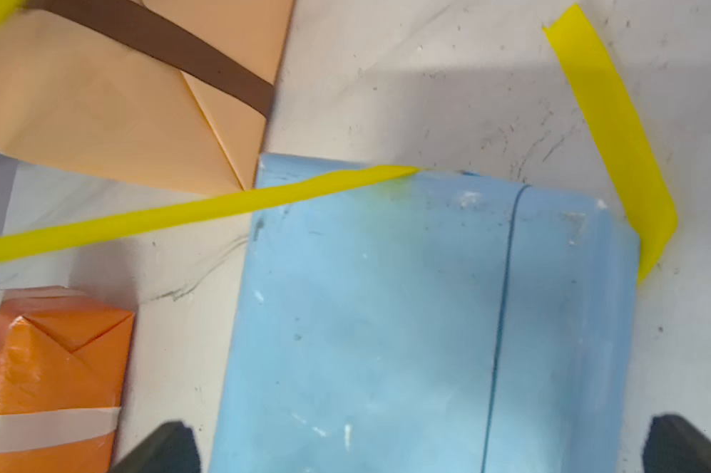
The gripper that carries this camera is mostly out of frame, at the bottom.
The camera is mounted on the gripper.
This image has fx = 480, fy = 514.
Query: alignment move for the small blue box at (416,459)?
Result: 0.000m to the left / 0.043m down
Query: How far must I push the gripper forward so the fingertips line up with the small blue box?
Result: 0.027m
